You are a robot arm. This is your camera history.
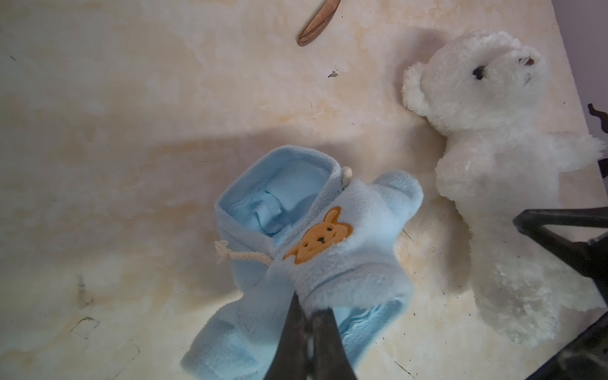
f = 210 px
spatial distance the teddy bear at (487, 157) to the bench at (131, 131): 32.8 centimeters
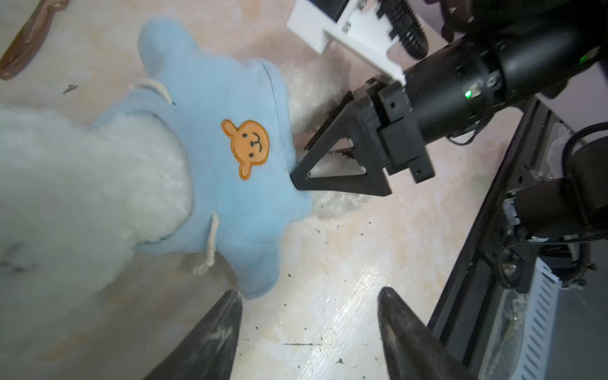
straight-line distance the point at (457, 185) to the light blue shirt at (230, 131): 31.7 centimeters
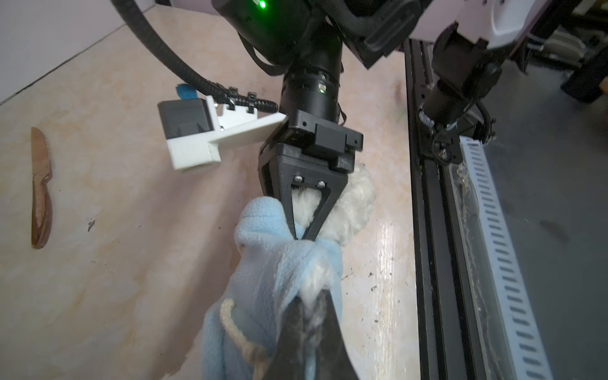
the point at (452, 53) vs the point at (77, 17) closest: the point at (452, 53)
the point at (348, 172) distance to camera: 18.4 centimeters
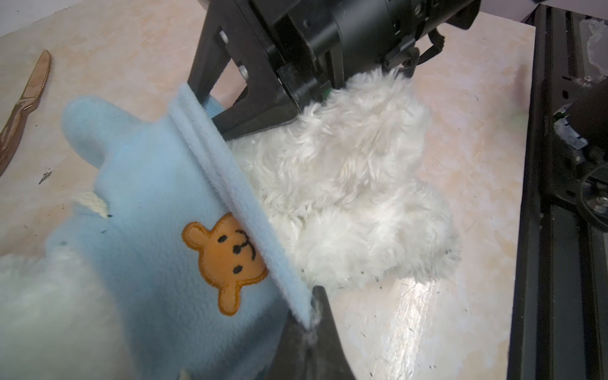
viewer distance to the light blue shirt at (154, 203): 12.1 centimeters
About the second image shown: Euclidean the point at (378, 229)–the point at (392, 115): 15.0 centimeters
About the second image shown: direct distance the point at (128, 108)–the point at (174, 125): 2.2 centimeters
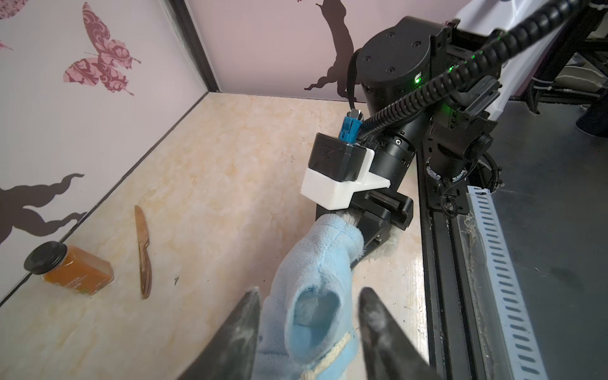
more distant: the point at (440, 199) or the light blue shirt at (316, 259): the point at (440, 199)
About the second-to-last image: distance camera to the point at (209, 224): 12.2 centimeters
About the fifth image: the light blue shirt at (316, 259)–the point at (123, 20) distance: 77.6 centimeters
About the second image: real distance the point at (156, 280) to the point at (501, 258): 37.5 centimeters
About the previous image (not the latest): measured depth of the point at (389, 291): 16.7 centimeters
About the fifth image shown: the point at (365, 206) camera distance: 20.5 centimeters
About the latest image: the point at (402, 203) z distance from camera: 19.9 centimeters
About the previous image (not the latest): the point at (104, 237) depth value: 10.9 centimeters
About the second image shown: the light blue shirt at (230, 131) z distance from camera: 13.5 centimeters
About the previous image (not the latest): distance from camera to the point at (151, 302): 10.9 centimeters
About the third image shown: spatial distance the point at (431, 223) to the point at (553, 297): 15.1 centimeters
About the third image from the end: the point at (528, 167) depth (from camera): 36.6 centimeters
